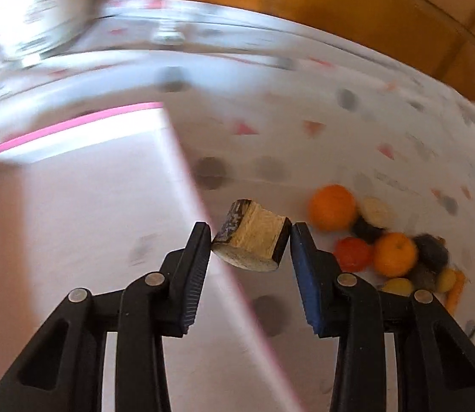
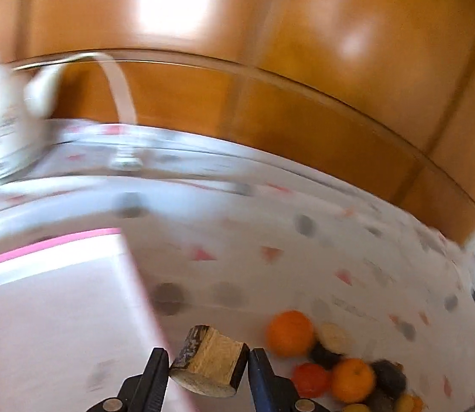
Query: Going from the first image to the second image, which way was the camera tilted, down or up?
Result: up
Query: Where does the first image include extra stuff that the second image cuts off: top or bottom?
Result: bottom
